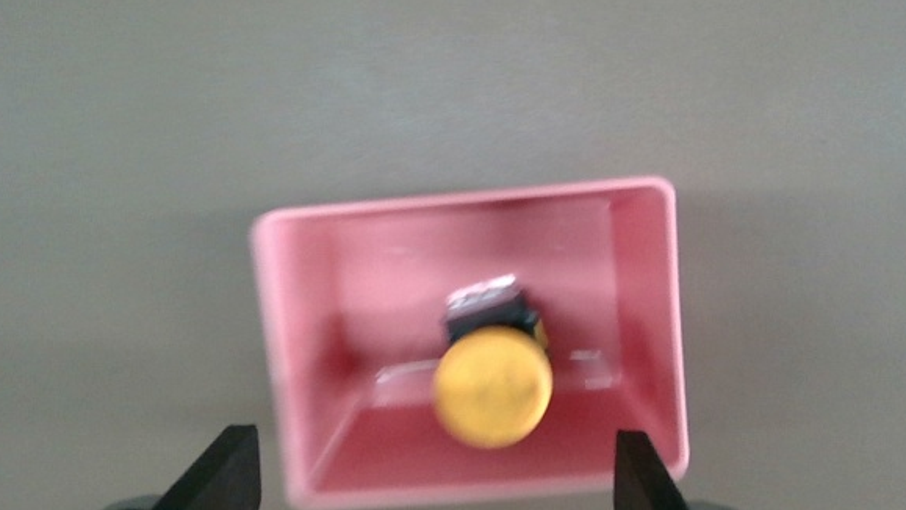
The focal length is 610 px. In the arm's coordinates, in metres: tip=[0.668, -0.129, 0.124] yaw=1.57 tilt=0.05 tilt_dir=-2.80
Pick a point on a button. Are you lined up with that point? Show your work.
Button: at (492, 387)
Spot straight below the gripper: (451, 396)
Error right in the picture ~ 0.014 m
Error up in the picture ~ 0.004 m
Picture right, in the arm's axes = (cos(yaw), sin(yaw)) = (cos(1.57), sin(1.57)) = (0.001, 1.000)
Picture up, in the arm's axes = (-sin(yaw), cos(yaw)) = (-1.000, 0.001)
Move = error right * picture right + error up * picture up = 0.014 * (0.001, 1.000) + 0.004 * (-1.000, 0.001) = (-0.004, 0.014) m
Target = tip + move = (0.668, -0.129) + (-0.004, 0.014) = (0.664, -0.115) m
Distance to move = sqrt((-0.004)**2 + 0.014**2) = 0.015 m
Lined up (within 0.02 m)? 0.015 < 0.02, so yes
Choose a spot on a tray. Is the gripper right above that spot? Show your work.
Tray: at (315, 334)
Spot straight below the gripper: (451, 396)
Error right in the picture ~ -0.058 m
Error up in the picture ~ 0.011 m
Picture right, in the arm's axes = (cos(yaw), sin(yaw)) = (cos(1.57), sin(1.57)) = (0.001, 1.000)
Picture up, in the arm's axes = (-sin(yaw), cos(yaw)) = (-1.000, 0.001)
Move = error right * picture right + error up * picture up = -0.058 * (0.001, 1.000) + 0.011 * (-1.000, 0.001) = (-0.011, -0.058) m
Target = tip + move = (0.668, -0.129) + (-0.011, -0.058) = (0.657, -0.187) m
Distance to move = sqrt((-0.011)**2 + (-0.058)**2) = 0.059 m
Lined up (within 0.02 m)? 0.059 >= 0.02, so no
